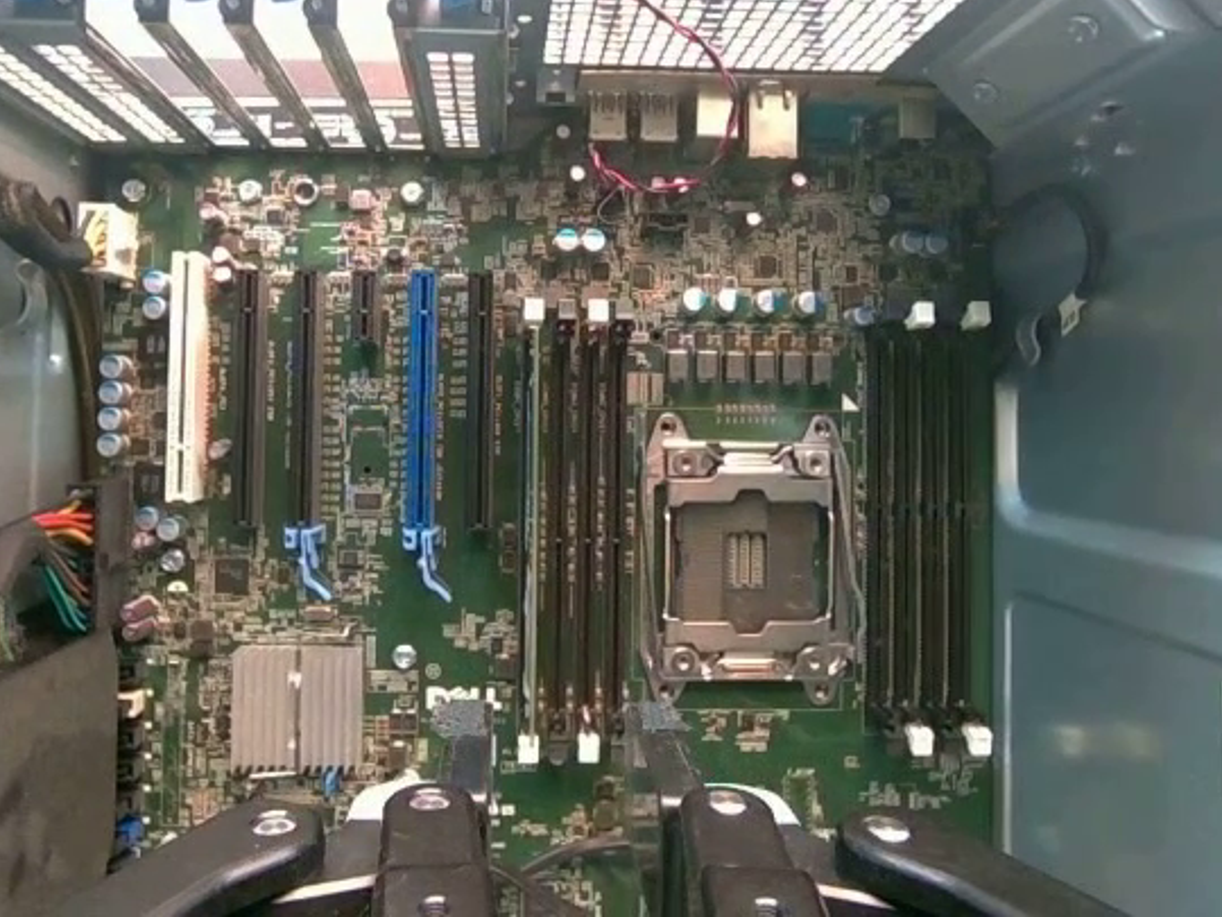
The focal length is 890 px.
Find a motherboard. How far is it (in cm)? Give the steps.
Location: (517, 435)
Edges: (138, 507), (990, 466)
Span in pixels = √((990 - 138)² + (507 - 466)²) = 853 px
Real span ≈ 30.5 cm
Depth = focal length · real span / span in pixels = 890 · 30.5 / 853 = 31.8 cm
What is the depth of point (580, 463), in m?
0.318
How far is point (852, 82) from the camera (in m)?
0.296
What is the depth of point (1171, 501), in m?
0.242
